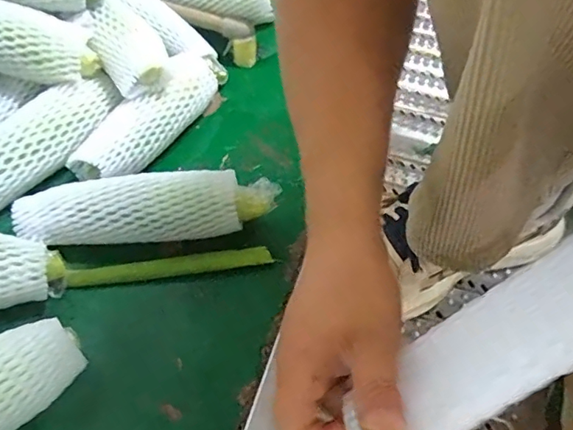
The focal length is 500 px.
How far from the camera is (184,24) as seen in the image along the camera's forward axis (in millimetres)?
679

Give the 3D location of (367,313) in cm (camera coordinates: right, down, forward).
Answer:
(4.3, 5.2, 26.2)

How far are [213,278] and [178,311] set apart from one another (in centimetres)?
4.7

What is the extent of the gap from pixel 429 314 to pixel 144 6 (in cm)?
52.8

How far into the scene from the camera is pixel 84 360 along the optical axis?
40.2cm

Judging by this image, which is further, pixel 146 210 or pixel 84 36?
pixel 84 36

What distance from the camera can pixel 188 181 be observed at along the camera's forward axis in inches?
19.07

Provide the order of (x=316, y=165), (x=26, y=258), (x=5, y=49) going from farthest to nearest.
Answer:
(x=5, y=49) > (x=26, y=258) > (x=316, y=165)

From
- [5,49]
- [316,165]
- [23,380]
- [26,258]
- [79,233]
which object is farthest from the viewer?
[5,49]

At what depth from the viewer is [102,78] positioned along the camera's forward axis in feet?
1.87

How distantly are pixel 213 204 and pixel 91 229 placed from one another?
0.388 feet

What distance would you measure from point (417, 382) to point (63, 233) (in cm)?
36.6

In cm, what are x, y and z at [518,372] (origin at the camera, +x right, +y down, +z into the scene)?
(9.6, 6.6, 20.4)

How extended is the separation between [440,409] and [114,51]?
489 millimetres

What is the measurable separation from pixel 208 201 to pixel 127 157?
11.8 centimetres

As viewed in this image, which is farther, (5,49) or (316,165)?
(5,49)

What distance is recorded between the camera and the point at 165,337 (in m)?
0.46

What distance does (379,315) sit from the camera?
262mm

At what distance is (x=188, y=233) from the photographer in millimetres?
487

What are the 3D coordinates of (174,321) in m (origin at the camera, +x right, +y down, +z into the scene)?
(-0.106, 0.101, 0.470)

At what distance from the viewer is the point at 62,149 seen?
537 mm

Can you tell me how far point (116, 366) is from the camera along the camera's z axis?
1.440ft

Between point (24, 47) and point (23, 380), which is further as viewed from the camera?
point (24, 47)
